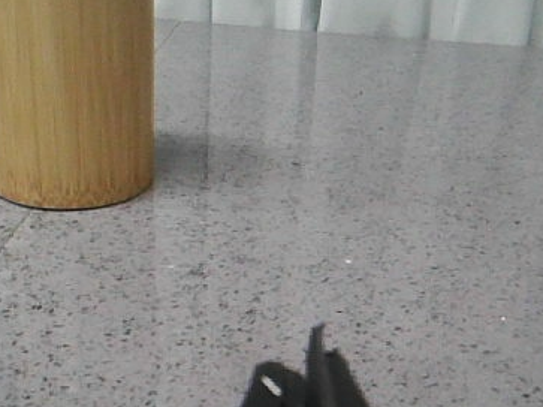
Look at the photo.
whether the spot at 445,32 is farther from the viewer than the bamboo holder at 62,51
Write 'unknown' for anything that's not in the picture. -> Yes
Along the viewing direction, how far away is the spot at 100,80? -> The camera is 33.1 cm from the spot at 100,80.
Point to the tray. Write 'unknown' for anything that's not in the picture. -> unknown
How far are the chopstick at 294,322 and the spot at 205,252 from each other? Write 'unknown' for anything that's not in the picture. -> unknown
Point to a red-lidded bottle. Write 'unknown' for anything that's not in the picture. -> unknown
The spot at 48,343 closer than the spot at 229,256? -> Yes
